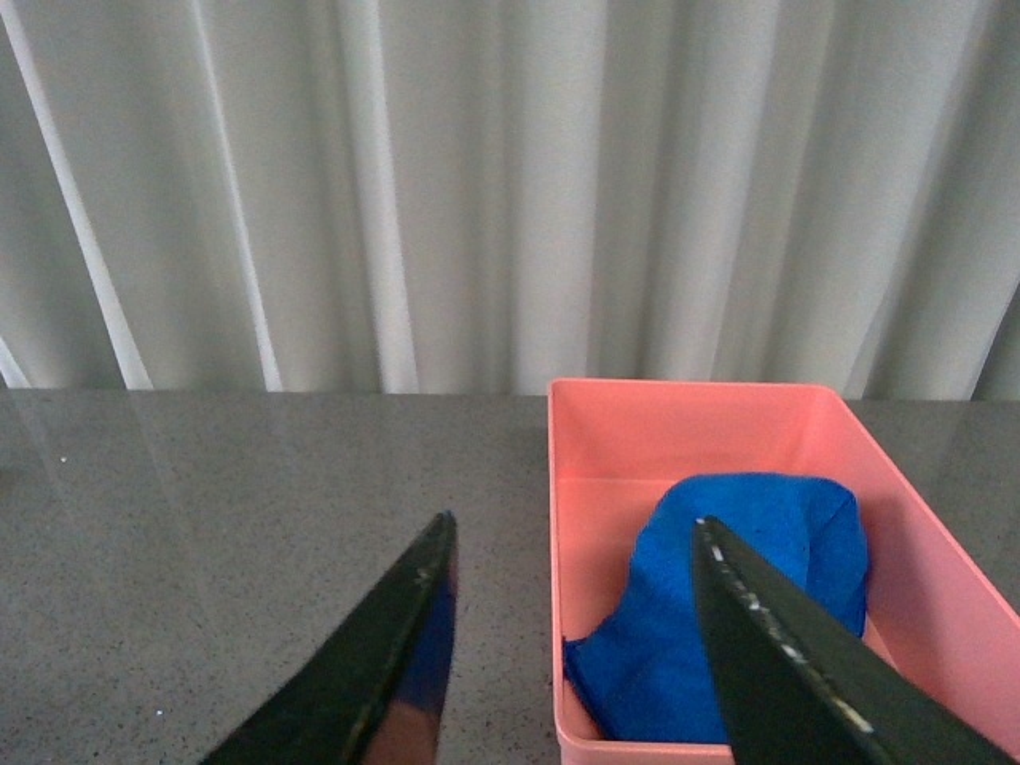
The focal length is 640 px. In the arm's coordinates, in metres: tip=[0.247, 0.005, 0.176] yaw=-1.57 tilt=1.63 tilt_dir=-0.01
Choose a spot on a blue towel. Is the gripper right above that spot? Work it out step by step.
Blue towel: at (639, 676)
Going straight down, the gripper lands: below the picture
Gap right in the picture ≈ 0.065 m
Gap up in the picture ≈ 0.183 m
Picture right, in the arm's axes = (cos(yaw), sin(yaw)) = (cos(-1.57), sin(-1.57)) = (0.001, -1.000)
Picture up, in the arm's axes = (-sin(yaw), cos(yaw)) = (1.000, 0.001)
Move = gap right × picture right + gap up × picture up = 0.065 × (0.001, -1.000) + 0.183 × (1.000, 0.001) = (0.183, -0.065) m
Target = tip + move = (0.247, 0.005) + (0.183, -0.065) = (0.430, -0.060) m
Distance to move = √(0.183² + (-0.065)²) = 0.194 m
Lined up (within 0.02 m)? 0.194 ≥ 0.02, so no
